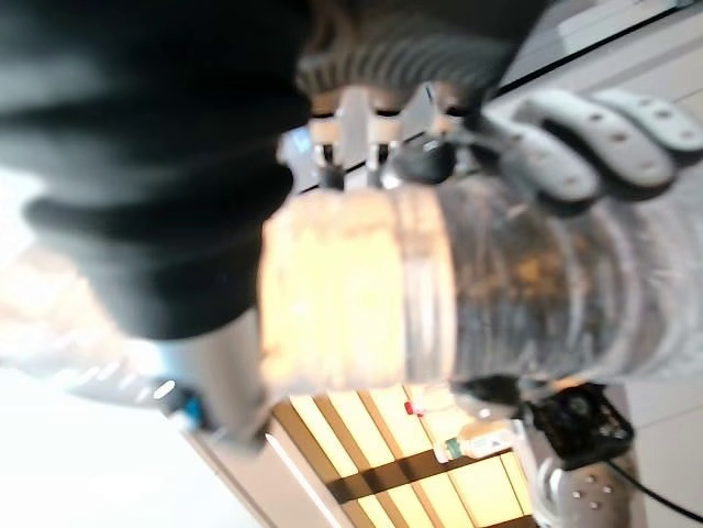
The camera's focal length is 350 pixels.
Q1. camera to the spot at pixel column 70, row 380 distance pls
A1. Somewhere near 110 millimeters.

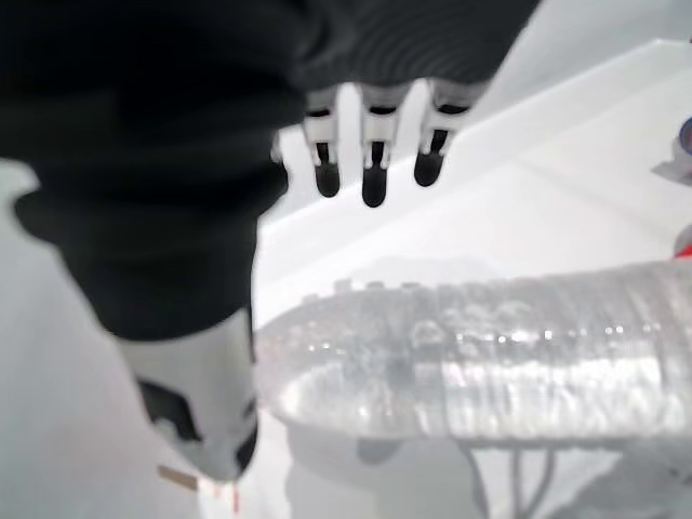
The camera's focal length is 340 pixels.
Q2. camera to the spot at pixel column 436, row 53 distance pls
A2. Somewhere near 64 millimeters.

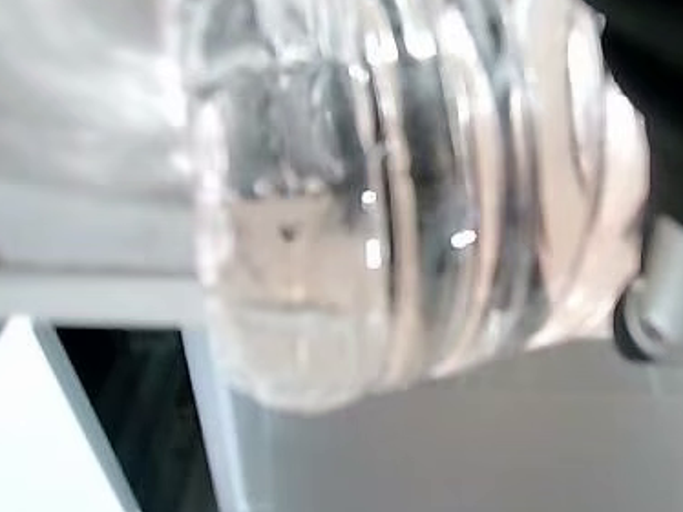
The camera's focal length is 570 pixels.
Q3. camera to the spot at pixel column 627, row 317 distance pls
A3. Somewhere near 108 millimeters.

